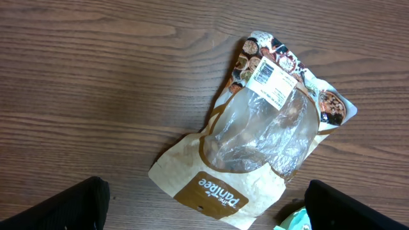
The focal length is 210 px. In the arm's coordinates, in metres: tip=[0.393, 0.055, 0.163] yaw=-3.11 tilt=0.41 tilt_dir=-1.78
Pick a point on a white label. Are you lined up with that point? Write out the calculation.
White label: at (272, 79)
Where the gripper would land: (191, 135)
Error right in the picture ≈ 0.082 m
Error up in the picture ≈ 0.065 m
Picture right, in the arm's axes = (cos(yaw), sin(yaw)) = (cos(-3.11), sin(-3.11)) = (-1.000, -0.032)
Picture up, in the arm's axes = (-sin(yaw), cos(yaw)) = (0.032, -1.000)
Move = error right × picture right + error up × picture up = 0.082 × (-1.000, -0.032) + 0.065 × (0.032, -1.000) = (-0.080, -0.068) m
New position = tip + move = (0.393, 0.055) + (-0.080, -0.068) = (0.313, -0.013) m
Length of the move = √((-0.080)² + (-0.068)²) = 0.105 m
Lined up (within 0.02 m)? 0.105 ≥ 0.02, so no
